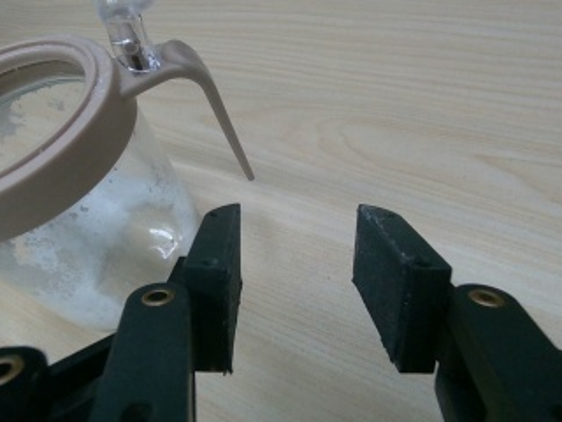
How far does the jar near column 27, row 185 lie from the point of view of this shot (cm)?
around 9.3 centimetres
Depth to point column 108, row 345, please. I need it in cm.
around 6.7 centimetres
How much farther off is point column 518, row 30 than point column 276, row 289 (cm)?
around 7.5 centimetres
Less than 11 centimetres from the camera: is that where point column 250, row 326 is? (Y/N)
N
